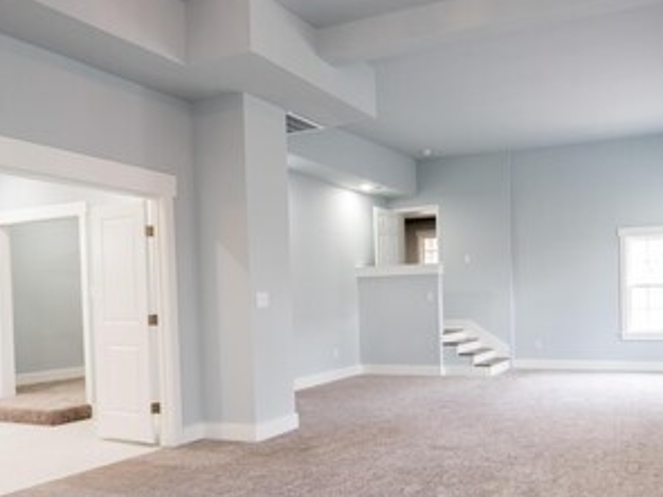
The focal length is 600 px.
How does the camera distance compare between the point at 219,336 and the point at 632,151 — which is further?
the point at 632,151

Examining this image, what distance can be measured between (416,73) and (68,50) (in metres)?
2.72

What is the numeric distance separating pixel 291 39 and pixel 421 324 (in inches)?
184

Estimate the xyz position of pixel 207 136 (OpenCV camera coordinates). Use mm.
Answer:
(-893, -866, 5271)

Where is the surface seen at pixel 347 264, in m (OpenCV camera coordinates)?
(0.30, 0.24, 8.76)

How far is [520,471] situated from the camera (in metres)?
3.46

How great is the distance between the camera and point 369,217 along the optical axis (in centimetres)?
936

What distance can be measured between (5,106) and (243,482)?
2653mm

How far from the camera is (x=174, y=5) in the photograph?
454cm

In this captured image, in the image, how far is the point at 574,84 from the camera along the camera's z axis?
577cm

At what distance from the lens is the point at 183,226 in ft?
17.0

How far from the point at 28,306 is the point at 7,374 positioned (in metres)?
1.36

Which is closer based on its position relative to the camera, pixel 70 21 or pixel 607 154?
pixel 70 21

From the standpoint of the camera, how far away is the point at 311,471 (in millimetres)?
3879

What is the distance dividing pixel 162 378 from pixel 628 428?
3.67 m

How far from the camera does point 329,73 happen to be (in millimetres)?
4975

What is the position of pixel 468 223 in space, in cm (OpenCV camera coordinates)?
(208, -37, 883)

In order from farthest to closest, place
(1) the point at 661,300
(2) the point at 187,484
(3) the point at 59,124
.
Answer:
(1) the point at 661,300 → (3) the point at 59,124 → (2) the point at 187,484

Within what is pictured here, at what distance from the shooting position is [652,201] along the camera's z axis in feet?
24.5

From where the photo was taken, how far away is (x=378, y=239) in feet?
31.0

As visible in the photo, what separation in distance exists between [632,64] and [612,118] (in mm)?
1754

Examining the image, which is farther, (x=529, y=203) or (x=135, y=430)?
(x=529, y=203)

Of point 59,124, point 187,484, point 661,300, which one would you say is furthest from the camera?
point 661,300
